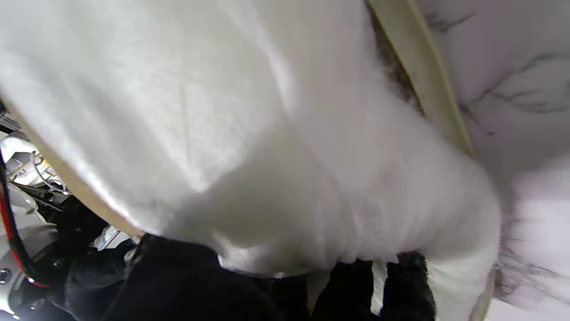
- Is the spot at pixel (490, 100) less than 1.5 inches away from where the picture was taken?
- no
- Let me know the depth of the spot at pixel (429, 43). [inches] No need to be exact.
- 3 inches
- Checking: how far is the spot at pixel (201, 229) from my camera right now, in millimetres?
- 76 millimetres
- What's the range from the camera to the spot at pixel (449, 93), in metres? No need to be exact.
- 0.08 metres
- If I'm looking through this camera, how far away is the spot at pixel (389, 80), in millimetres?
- 84 millimetres
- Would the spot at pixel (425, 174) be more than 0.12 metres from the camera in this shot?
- no
